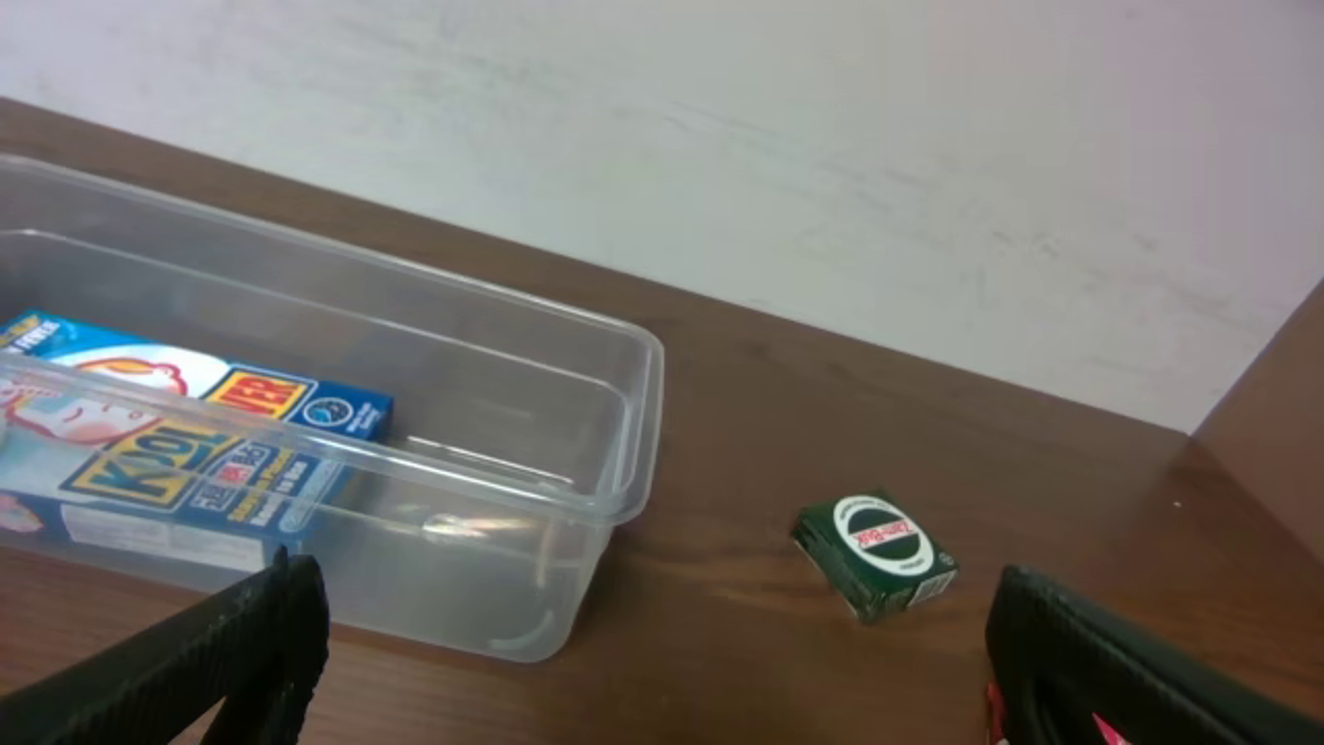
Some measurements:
Give your best guess for how wide the small green box @ 880,557 is. [m]

0.07 meters.

i need the depth for the small green box @ 880,557
[m]

0.34 meters.

